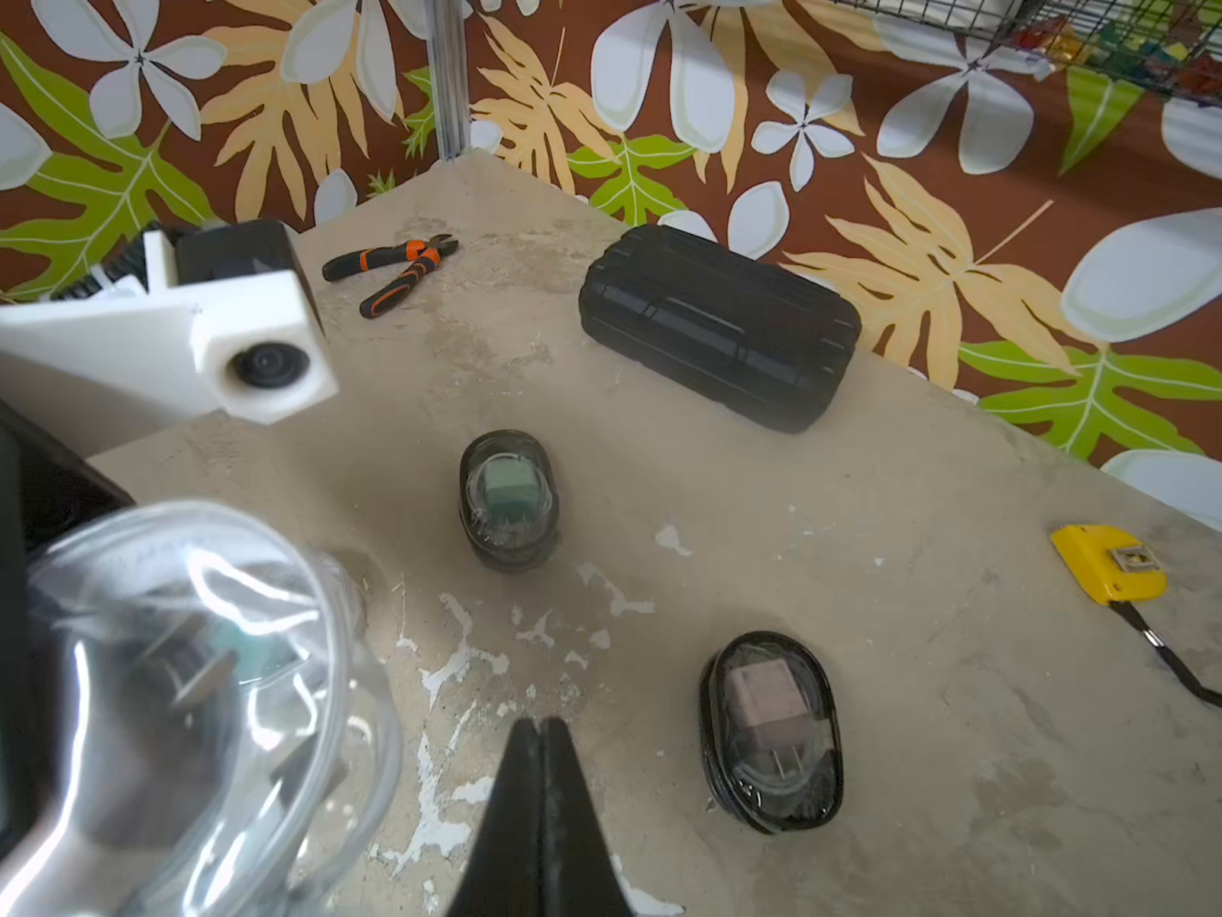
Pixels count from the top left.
**Can the hand, opened 2.1 centimetres, get around the teal plug located at x=506, y=500? True or false?**
False.

**Which is farther out, the teal plug located at x=506, y=500 or the pink plug located at x=768, y=730?**
The teal plug.

**Let me check the distance from the pink plug located at x=768, y=730 to the teal plug located at x=506, y=500. Round it. Say it as you would aloud.**
Twenty-two centimetres.

